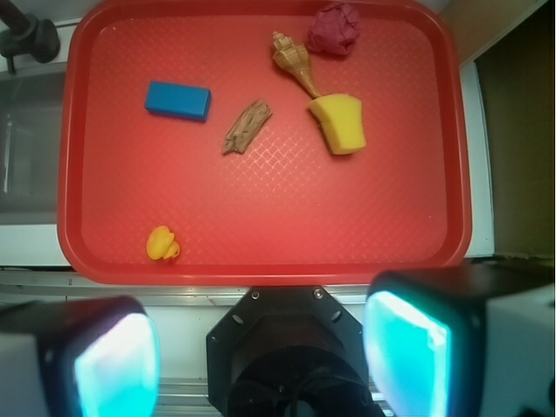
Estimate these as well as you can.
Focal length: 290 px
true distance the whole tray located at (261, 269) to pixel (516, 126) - 0.303 m
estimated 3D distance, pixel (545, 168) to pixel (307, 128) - 0.234 m
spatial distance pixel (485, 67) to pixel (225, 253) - 0.357 m
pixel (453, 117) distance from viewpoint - 0.288 m
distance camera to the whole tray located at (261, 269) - 0.276 m
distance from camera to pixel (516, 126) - 0.273 m
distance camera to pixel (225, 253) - 0.282 m
